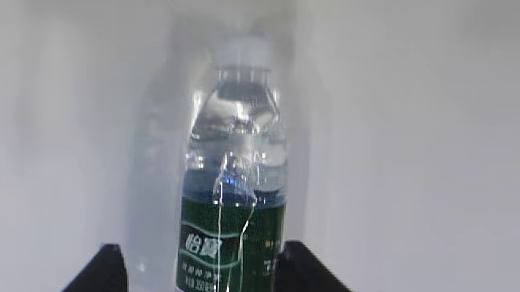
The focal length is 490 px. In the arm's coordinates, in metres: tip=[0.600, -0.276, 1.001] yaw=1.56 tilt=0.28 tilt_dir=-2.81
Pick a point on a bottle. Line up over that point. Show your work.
Bottle: at (234, 185)
Where the gripper would land: (217, 158)
Offset right in the picture ~ 0.009 m
Offset up in the picture ~ -0.014 m
Picture right, in the arm's axes = (cos(yaw), sin(yaw)) = (cos(1.56), sin(1.56)) = (0.011, 1.000)
Picture up, in the arm's axes = (-sin(yaw), cos(yaw)) = (-1.000, 0.011)
Move = offset right * picture right + offset up * picture up = 0.009 * (0.011, 1.000) + (-0.014) * (-1.000, 0.011) = (0.014, 0.009) m
New position = tip + move = (0.600, -0.276) + (0.014, 0.009) = (0.614, -0.267) m
Distance to move = sqrt(0.014**2 + 0.009**2) = 0.017 m
Already lined up (within 0.02 m)? 0.017 < 0.02, so yes
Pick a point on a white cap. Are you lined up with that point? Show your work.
White cap: at (245, 50)
Where the gripper would land: (217, 158)
Offset right in the picture ~ 0.014 m
Offset up in the picture ~ 0.057 m
Picture right, in the arm's axes = (cos(yaw), sin(yaw)) = (cos(1.56), sin(1.56)) = (0.011, 1.000)
Picture up, in the arm's axes = (-sin(yaw), cos(yaw)) = (-1.000, 0.011)
Move = offset right * picture right + offset up * picture up = 0.014 * (0.011, 1.000) + 0.057 * (-1.000, 0.011) = (-0.057, 0.015) m
New position = tip + move = (0.600, -0.276) + (-0.057, 0.015) = (0.543, -0.261) m
Distance to move = sqrt((-0.057)**2 + 0.015**2) = 0.059 m
Lined up (within 0.02 m)? 0.059 >= 0.02, so no
